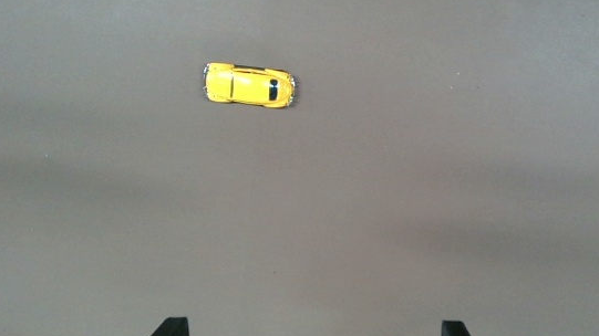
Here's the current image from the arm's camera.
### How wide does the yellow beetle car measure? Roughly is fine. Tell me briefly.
45 millimeters

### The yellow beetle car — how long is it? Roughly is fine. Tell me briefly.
close to 112 millimeters

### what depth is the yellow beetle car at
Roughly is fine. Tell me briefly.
That's 512 millimeters.

